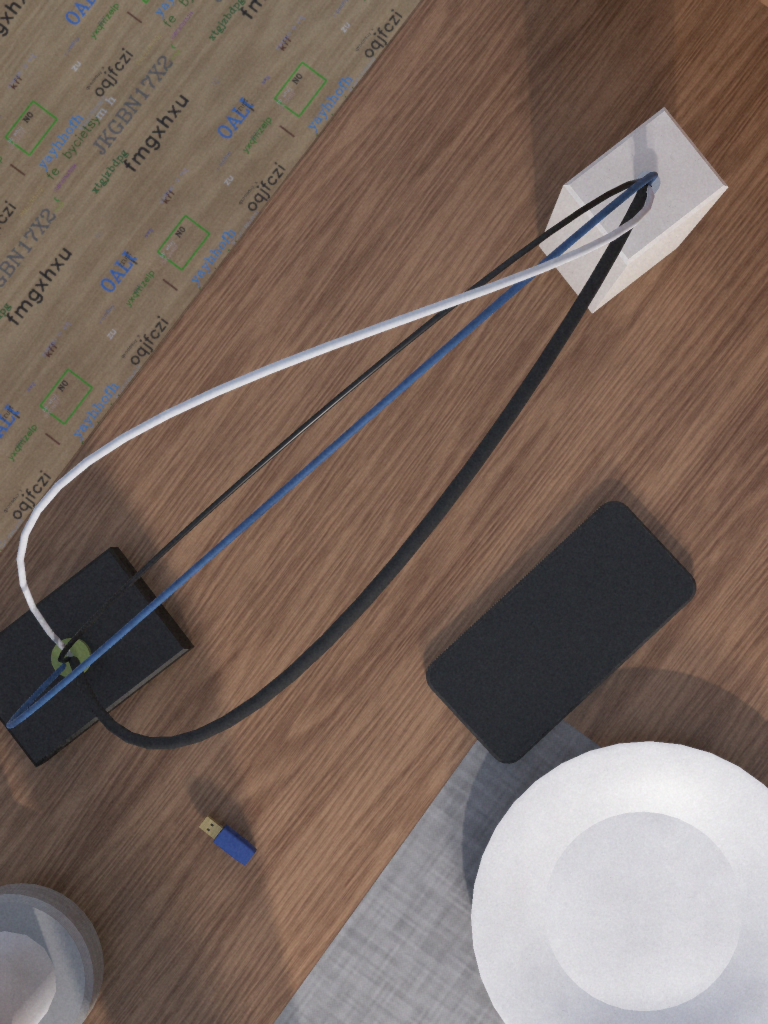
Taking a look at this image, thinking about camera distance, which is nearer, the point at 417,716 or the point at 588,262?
the point at 588,262

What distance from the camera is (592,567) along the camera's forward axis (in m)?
0.845

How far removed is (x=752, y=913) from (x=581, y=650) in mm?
183

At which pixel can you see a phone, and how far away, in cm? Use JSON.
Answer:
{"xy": [560, 632], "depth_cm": 84.4}

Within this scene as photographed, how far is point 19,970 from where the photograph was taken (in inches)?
30.31

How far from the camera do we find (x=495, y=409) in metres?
0.858

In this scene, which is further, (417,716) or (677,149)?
(417,716)

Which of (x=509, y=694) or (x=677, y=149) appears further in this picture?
(x=509, y=694)

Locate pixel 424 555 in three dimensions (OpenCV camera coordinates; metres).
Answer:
(0.024, 0.026, 0.856)

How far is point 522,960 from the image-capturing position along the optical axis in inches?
32.85

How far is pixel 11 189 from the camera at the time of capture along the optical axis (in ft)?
5.115

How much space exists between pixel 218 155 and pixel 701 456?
869 mm

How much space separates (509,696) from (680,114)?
1.196 feet

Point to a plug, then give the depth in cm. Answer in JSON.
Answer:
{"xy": [229, 840], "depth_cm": 84.0}

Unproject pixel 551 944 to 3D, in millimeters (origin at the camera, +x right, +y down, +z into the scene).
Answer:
(99, 255, 842)

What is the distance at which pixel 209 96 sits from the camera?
1.558m

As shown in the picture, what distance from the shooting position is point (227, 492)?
688 mm

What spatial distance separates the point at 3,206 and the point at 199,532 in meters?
0.837

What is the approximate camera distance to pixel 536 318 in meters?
0.859
